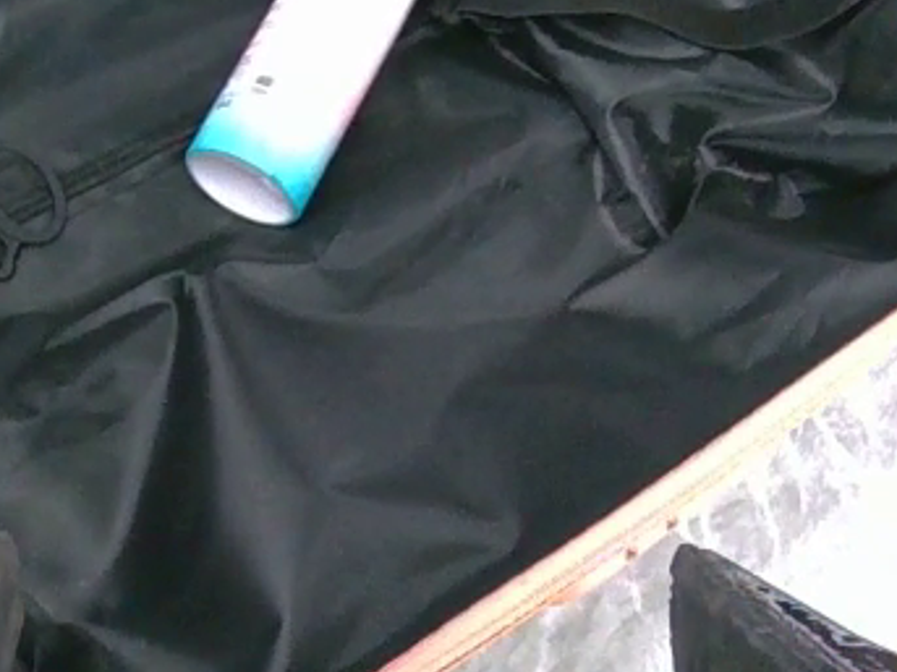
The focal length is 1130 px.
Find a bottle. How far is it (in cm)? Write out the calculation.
Position in the image: (315, 56)
Opposite edges: (274, 7), (379, 65)
Size in the image = sqrt((379 - 274)^2 + (65 - 7)^2) = 120 px
Real size ≈ 4.2 cm
Distance from the camera = focal length * real size / size in the image = 1130 * 4.2 / 120 = 39.5 cm
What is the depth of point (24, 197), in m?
0.396
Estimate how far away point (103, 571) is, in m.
0.356
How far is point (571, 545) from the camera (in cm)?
30.2
